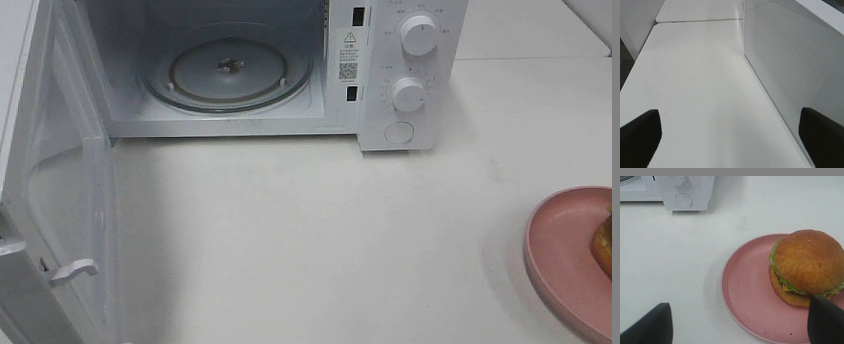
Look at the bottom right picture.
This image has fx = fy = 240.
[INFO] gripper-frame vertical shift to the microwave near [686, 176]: 46mm up
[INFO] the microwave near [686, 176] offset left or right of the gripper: 89mm left
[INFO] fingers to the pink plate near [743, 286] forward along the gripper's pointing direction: 266mm
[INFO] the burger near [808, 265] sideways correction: 101mm right
